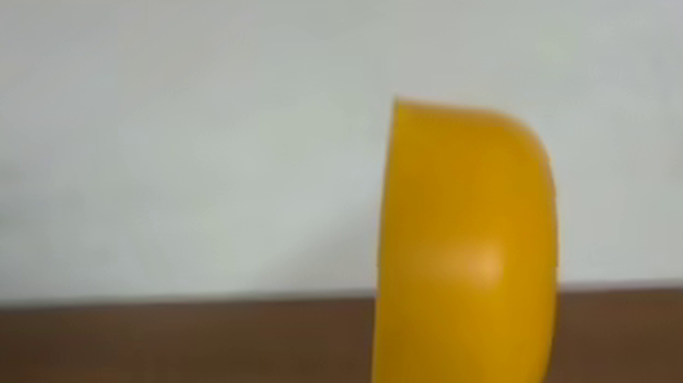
the surface at <311, 316> depth (from camera)	62 cm
point-to-point distance the surface at <311, 316>–the surface at <342, 228>	10 cm
lens-to-surface at <47, 219> distance	67 cm
